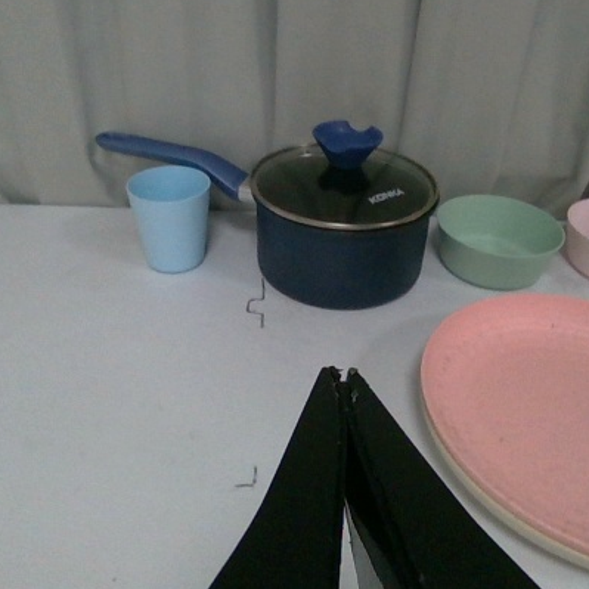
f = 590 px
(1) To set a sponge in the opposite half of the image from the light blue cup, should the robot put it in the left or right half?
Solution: right
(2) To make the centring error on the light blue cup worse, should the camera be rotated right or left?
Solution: right
